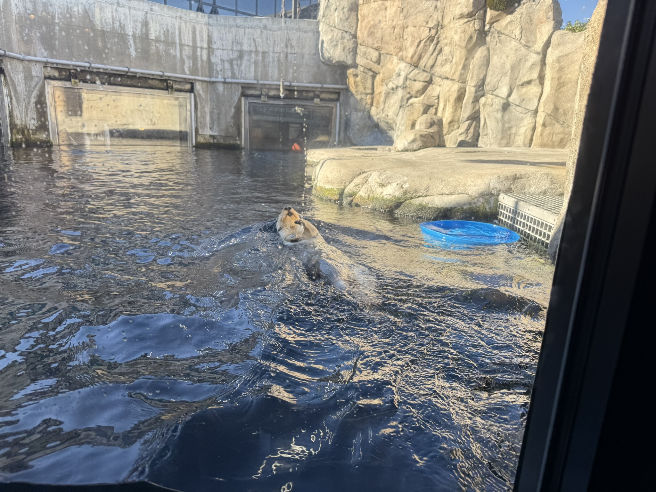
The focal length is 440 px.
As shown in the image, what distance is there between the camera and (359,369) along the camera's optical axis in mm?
1861

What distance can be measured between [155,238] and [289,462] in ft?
9.76

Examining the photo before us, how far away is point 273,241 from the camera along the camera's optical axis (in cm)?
395

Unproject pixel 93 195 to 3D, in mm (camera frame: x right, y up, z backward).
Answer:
(-3039, 650, -5746)

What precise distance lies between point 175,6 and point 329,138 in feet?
23.1

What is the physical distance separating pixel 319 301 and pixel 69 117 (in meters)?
14.8

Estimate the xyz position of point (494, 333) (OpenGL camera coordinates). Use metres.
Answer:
(0.84, -0.44, -2.23)

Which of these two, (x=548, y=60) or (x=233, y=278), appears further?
(x=548, y=60)

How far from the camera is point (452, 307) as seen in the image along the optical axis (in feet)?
8.43

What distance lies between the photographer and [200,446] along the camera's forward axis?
1.38 metres

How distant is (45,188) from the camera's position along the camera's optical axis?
6.07 m

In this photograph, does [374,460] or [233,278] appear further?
[233,278]

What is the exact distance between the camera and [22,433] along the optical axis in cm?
139

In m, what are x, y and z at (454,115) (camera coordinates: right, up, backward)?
(3.36, 3.49, -11.83)

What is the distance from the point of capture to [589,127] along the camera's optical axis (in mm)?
607

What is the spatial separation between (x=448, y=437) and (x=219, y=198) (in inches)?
205

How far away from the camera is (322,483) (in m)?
1.25

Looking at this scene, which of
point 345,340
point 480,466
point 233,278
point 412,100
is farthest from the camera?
point 412,100

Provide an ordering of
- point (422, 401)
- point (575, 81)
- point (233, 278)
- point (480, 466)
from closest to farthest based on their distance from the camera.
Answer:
point (480, 466) < point (422, 401) < point (233, 278) < point (575, 81)

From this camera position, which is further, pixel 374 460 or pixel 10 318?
pixel 10 318

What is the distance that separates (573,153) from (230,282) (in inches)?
110

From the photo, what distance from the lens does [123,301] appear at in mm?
2486

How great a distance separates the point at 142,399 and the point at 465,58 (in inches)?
473
